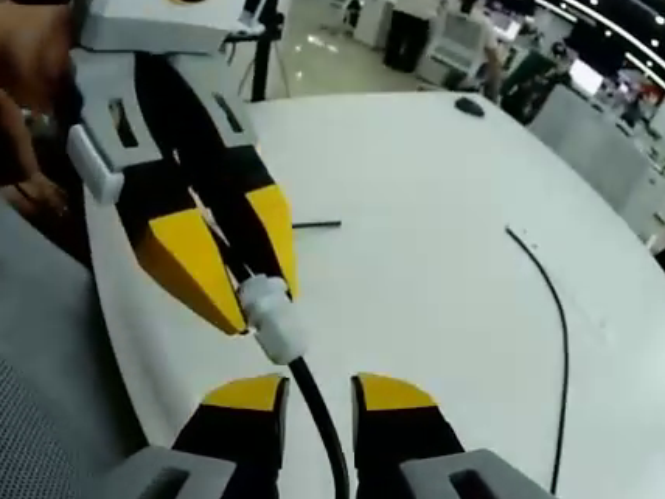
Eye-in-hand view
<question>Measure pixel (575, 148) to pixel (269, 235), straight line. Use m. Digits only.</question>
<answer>1.170</answer>
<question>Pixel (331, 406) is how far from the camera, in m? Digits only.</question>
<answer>0.270</answer>
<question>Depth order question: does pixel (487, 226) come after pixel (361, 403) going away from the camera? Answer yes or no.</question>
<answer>Yes</answer>
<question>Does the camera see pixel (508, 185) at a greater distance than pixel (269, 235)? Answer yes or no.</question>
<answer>Yes</answer>
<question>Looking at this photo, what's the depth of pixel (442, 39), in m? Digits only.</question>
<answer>2.453</answer>
